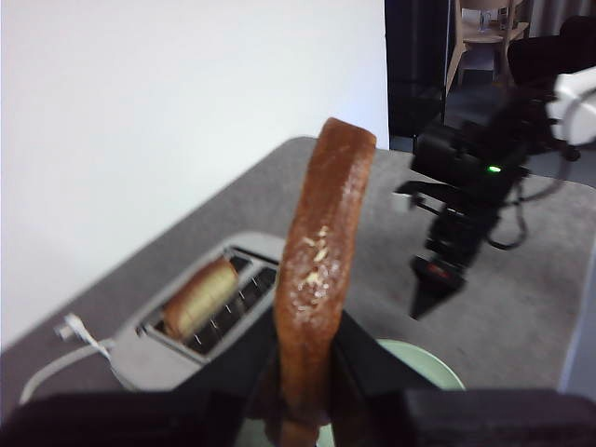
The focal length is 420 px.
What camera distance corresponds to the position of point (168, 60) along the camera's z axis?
0.86m

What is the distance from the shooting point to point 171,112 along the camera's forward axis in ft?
2.97

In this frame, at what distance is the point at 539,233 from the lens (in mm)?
781

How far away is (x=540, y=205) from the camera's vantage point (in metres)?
0.84

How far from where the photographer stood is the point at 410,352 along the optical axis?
58.9 centimetres

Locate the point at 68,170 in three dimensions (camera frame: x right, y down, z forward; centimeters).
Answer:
(-41.6, -9.3, 74.8)

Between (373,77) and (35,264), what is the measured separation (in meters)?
1.37

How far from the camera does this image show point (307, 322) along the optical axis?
93mm

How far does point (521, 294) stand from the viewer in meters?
0.67

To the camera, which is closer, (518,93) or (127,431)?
(127,431)

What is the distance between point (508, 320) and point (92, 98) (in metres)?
0.78

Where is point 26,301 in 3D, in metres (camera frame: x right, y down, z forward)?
(-0.485, 0.135, 0.740)

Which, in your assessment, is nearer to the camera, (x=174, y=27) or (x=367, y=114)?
(x=174, y=27)

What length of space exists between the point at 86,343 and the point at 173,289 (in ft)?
1.01

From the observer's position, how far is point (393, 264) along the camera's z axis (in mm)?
767

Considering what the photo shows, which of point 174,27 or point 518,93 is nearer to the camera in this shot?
point 518,93

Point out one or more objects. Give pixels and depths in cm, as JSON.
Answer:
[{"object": "bread", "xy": [322, 270], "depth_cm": 9.3}]

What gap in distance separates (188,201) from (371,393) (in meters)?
0.98
